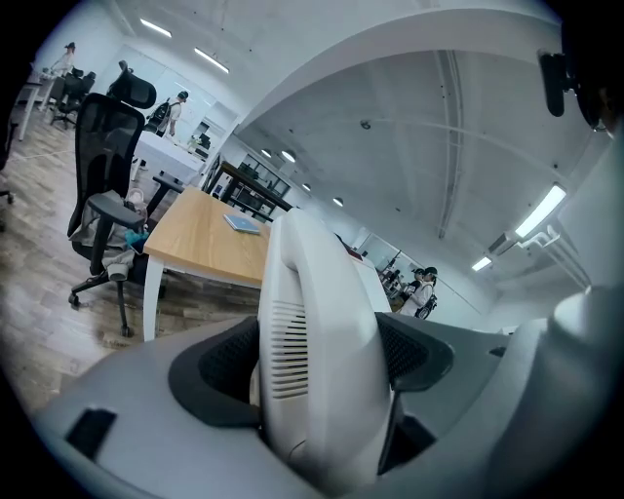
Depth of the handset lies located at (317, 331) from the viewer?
2.6 in

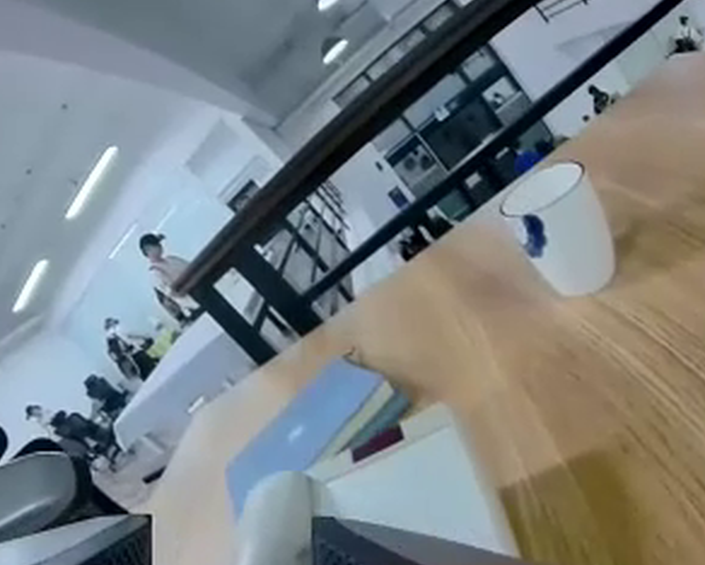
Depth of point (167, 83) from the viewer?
91.8 in

